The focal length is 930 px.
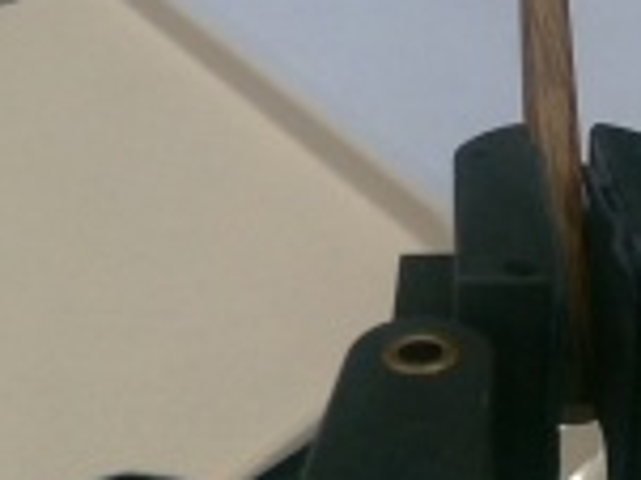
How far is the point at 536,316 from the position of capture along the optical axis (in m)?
0.075

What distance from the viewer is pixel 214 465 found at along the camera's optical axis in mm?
256

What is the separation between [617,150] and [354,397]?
0.152 ft

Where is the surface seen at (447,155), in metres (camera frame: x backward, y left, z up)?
(-0.323, -0.046, 0.030)

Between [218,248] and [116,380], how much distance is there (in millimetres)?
51

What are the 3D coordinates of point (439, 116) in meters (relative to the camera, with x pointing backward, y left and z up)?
(-0.336, -0.044, 0.045)

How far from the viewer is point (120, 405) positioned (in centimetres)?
27.1

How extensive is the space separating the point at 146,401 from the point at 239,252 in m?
0.055

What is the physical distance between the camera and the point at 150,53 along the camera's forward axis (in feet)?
1.218

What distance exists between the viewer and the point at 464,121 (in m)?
0.334

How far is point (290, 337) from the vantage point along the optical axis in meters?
0.279

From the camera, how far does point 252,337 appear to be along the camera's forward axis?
280 mm

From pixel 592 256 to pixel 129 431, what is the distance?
19.8cm

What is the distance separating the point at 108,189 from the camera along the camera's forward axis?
32.6cm

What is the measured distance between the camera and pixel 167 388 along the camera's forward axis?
27.3 cm

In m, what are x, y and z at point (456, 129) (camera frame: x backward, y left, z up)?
(-0.331, -0.050, 0.040)

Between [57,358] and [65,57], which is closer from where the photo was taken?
[57,358]

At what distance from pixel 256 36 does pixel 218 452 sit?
0.183 m

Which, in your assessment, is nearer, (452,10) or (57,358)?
(57,358)
